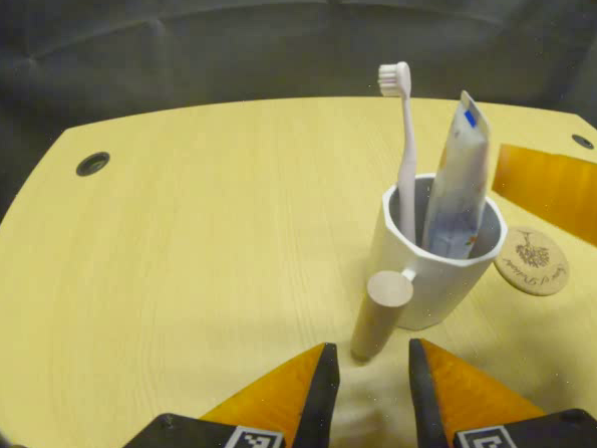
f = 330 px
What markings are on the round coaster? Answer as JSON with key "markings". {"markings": ["dark plant-like drawing", "lettering"]}
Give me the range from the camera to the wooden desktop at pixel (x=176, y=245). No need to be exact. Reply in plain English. The range from the camera to the wooden desktop at pixel (x=176, y=245) is 301 millimeters.
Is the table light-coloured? Yes, it is.
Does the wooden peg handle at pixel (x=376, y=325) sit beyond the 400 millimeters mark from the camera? No.
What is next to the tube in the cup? a toothbrush
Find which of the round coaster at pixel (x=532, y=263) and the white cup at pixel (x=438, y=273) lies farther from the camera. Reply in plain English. In terms of distance to the camera, between the round coaster at pixel (x=532, y=263) and the white cup at pixel (x=438, y=273) the larger belongs to the round coaster.
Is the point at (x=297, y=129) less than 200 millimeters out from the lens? No.
